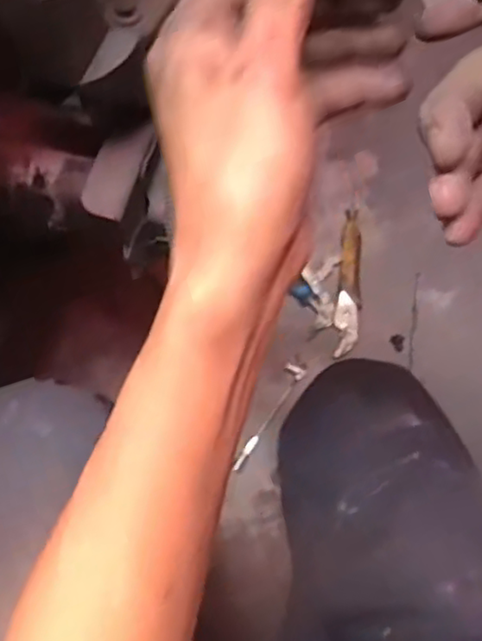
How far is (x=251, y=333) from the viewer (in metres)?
0.256

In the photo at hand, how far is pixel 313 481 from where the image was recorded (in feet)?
2.045

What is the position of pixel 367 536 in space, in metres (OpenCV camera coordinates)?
(0.110, 0.190, 0.586)

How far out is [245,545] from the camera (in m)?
0.838

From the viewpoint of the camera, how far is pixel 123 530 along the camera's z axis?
0.870 feet

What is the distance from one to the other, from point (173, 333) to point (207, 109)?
81mm

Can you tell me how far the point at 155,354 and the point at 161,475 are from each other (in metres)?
0.050

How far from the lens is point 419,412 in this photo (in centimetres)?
66.3

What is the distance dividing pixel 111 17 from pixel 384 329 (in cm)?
65.7

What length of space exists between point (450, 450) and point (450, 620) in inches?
6.29

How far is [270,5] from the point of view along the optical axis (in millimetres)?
241

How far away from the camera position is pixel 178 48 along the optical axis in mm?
247

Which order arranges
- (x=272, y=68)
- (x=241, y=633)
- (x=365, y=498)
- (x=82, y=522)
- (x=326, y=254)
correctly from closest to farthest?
(x=272, y=68), (x=82, y=522), (x=365, y=498), (x=241, y=633), (x=326, y=254)

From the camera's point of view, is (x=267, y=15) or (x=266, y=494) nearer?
(x=267, y=15)

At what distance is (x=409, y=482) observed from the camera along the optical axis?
60.4 centimetres

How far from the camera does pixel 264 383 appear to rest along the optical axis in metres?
0.932

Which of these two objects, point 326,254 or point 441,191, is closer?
point 441,191

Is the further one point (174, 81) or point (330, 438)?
point (330, 438)

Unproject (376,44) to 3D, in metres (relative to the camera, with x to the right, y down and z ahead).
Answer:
(0.056, -0.116, 0.288)

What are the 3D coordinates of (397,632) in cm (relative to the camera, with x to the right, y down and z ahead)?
(12.6, 25.4, 54.2)

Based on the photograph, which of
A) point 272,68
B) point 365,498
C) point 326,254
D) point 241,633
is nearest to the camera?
point 272,68

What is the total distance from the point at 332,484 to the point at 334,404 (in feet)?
0.281

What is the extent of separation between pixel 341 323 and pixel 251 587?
1.202 feet
